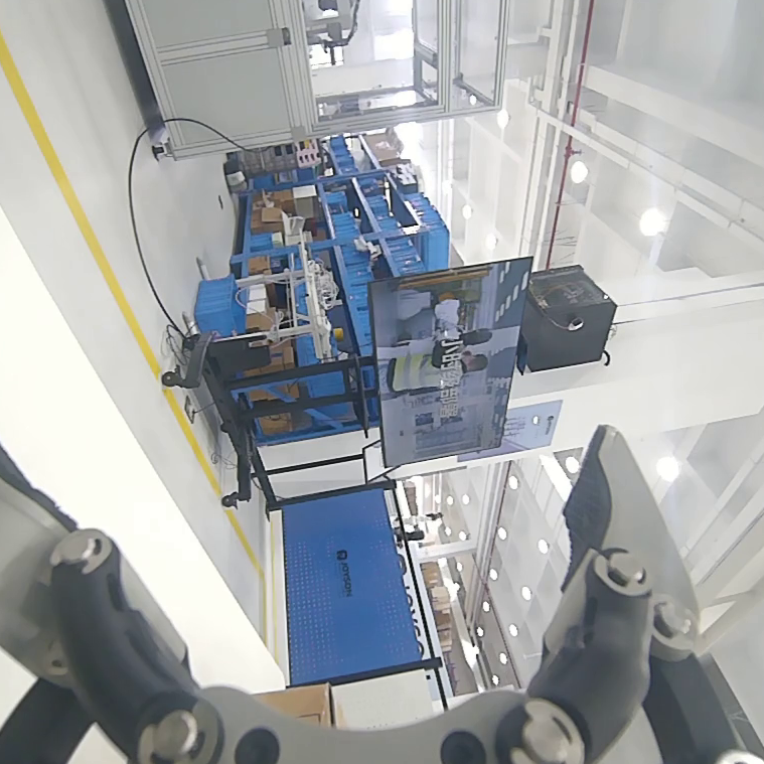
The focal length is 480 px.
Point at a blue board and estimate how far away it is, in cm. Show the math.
Pixel: (344, 592)
Endpoints: (322, 499), (356, 673)
Size in pixels = √((356 - 322)² + (673 - 499)²) = 177 px
True size ≈ 144.1 cm
Depth = focal length × true size / size in pixels = 480 × 144.1 / 177 = 390.8 cm
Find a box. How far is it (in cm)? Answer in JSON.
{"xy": [304, 703], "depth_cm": 38.1}
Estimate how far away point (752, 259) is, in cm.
385.9
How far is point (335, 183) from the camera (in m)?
4.867
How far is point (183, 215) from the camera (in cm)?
300.3
